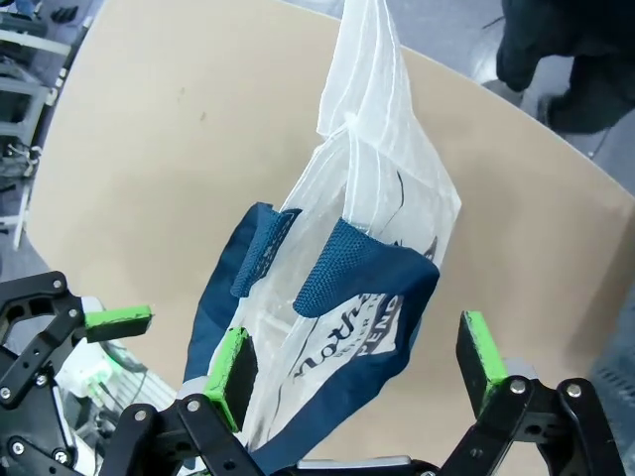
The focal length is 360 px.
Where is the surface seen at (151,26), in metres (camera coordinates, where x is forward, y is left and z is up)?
(0.453, 0.266, 0.348)

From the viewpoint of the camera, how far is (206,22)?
16.91 inches

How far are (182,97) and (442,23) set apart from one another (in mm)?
1211

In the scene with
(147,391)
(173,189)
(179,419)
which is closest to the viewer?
(179,419)

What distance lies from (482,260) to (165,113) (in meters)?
0.467

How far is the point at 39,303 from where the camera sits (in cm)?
14.9

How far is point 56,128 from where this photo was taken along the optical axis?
0.534 metres

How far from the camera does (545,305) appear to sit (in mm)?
370

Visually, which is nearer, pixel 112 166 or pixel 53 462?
pixel 53 462

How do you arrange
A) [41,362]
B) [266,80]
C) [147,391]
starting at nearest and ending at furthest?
[41,362] < [266,80] < [147,391]

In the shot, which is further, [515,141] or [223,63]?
[223,63]

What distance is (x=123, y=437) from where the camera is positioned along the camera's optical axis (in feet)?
0.257

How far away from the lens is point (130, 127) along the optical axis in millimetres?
484

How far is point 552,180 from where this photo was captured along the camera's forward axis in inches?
13.80

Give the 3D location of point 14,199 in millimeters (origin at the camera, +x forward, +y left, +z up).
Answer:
(1536, 1764, 263)

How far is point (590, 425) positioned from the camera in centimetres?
6.6

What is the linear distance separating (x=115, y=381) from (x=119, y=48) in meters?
0.749

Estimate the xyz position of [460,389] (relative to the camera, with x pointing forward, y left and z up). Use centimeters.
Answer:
(41.1, -18.2, -18.4)

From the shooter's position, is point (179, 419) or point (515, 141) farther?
point (515, 141)

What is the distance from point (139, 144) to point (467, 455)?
55.3 centimetres

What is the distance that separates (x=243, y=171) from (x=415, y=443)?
17.23 inches

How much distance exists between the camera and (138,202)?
497 mm

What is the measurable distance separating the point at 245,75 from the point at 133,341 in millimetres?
456
